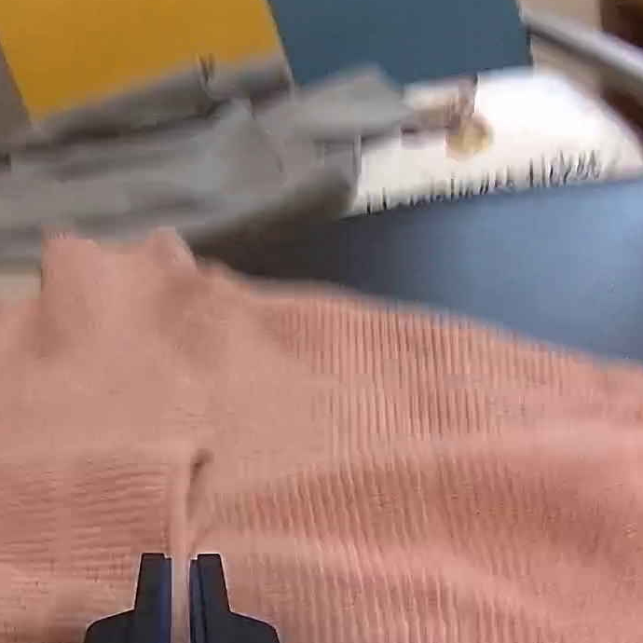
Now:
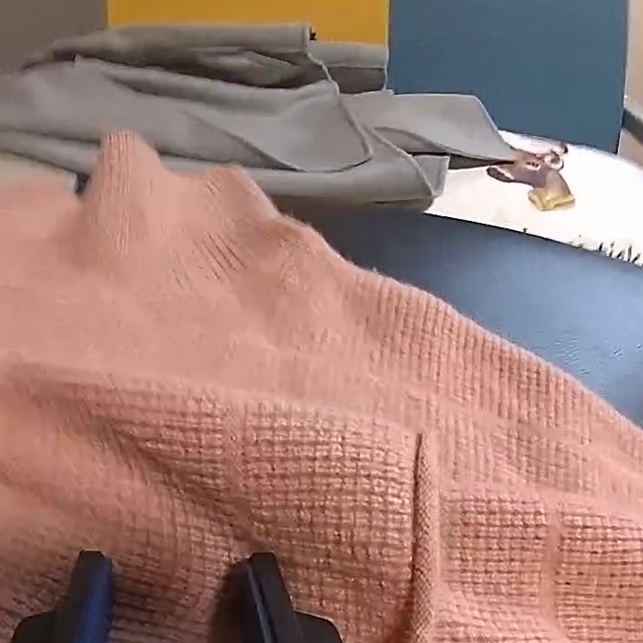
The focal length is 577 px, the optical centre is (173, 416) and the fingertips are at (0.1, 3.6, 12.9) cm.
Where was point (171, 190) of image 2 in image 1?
[105, 270]
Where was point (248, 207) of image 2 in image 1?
[170, 264]
